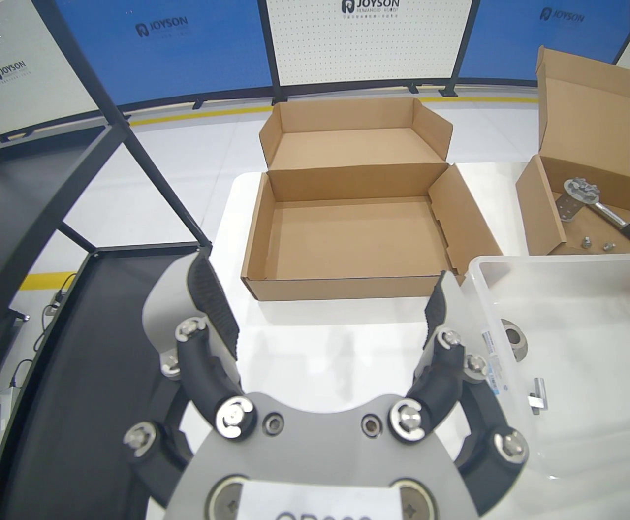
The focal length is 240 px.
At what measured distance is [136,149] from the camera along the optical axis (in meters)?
0.376

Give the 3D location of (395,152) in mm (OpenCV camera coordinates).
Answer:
(153, -195, 419)

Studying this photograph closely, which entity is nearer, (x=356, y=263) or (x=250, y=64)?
(x=356, y=263)

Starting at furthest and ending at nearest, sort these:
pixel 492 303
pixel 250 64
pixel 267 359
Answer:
pixel 250 64 → pixel 267 359 → pixel 492 303

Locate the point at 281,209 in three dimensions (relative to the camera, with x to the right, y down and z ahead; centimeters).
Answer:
(-5.0, -9.2, 42.0)

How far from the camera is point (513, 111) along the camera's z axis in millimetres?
1489

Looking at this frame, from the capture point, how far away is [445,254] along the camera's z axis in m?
0.358

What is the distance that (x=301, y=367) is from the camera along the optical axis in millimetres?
281

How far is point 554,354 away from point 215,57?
189.6 cm

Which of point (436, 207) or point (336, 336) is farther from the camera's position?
point (436, 207)

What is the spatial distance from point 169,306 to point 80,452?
57.9 centimetres

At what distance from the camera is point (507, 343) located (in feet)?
0.668

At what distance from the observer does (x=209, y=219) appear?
1.062m

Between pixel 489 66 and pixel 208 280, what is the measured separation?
7.570ft

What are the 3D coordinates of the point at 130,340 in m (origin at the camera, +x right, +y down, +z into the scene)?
(-0.398, 0.174, 0.504)

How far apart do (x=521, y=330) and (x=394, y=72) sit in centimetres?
179.7

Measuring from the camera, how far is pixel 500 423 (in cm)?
6.9

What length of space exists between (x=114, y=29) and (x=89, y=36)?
160mm

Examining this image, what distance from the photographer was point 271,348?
293mm

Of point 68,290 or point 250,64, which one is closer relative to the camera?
point 68,290

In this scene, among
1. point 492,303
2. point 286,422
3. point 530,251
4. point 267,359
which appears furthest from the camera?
point 530,251

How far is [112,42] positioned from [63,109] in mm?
598

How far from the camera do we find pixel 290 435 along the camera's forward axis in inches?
2.33
